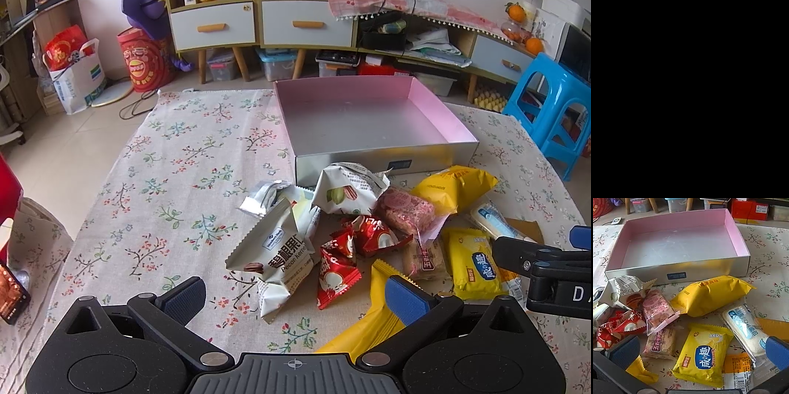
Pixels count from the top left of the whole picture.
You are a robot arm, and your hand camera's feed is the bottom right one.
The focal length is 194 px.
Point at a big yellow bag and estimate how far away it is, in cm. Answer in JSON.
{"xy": [711, 294], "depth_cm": 26.4}
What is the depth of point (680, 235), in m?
0.432
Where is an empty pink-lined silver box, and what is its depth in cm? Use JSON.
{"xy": [677, 244], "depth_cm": 40.9}
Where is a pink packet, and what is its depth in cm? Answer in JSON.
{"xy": [657, 310], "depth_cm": 24.4}
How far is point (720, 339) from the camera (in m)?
0.239
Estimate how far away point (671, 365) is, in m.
0.234
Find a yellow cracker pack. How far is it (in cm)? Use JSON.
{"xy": [704, 357], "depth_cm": 21.7}
